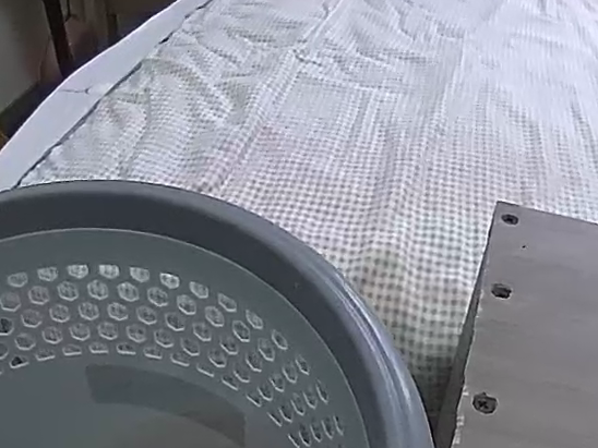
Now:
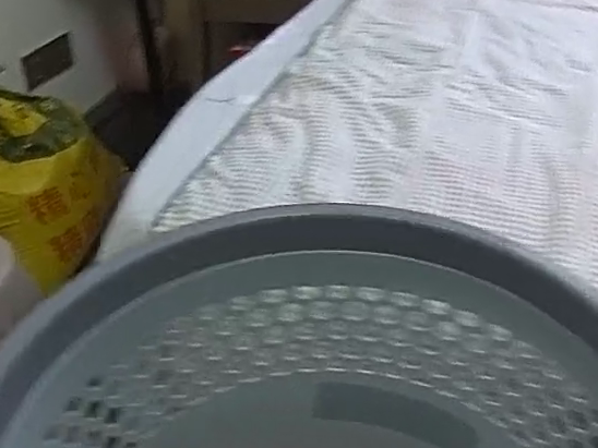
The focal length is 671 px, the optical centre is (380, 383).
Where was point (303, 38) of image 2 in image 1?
[173, 24]
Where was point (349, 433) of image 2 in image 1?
[129, 417]
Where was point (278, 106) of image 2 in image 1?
[126, 92]
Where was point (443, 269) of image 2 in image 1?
[173, 242]
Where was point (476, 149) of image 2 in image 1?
[315, 122]
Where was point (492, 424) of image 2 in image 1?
[249, 403]
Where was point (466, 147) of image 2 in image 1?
[304, 120]
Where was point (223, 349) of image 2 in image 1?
out of view
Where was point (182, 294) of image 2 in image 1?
out of view
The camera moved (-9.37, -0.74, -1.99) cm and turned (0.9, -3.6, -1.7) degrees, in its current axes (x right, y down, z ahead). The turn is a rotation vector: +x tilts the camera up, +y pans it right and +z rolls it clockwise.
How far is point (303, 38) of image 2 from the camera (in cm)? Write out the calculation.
In image 1: (173, 24)
Lens distortion: too large to triangulate
Estimated depth ≈ 69.8 cm
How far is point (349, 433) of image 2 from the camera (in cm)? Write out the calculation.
In image 1: (129, 417)
Lens distortion: too large to triangulate
Estimated depth ≈ 35.9 cm
